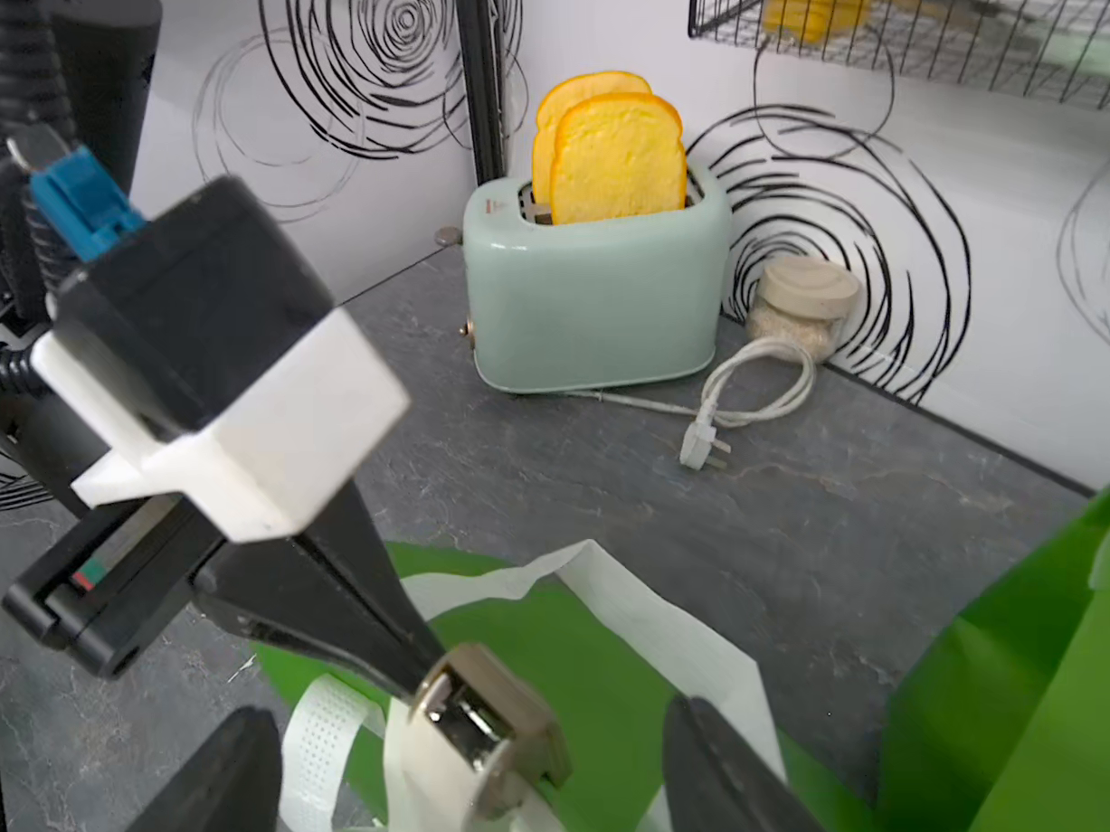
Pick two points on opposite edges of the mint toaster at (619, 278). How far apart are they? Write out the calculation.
Actual span ≈ 21.7 cm
Opposite edges: (468, 289), (725, 271)
Span in the image = √((725 − 468)² + (289 − 271)²) = 258 px
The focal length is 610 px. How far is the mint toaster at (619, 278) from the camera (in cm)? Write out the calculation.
Distance = focal length × actual span / span in the image = 610 × 21.7 / 258 = 51.3 cm
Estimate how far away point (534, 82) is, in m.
0.790
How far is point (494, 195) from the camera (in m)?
0.540
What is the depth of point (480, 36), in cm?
76.8
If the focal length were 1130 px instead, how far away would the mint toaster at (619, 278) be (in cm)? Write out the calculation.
Distance = focal length × actual span / span in the image = 1130 × 21.7 / 258 = 95.0 cm
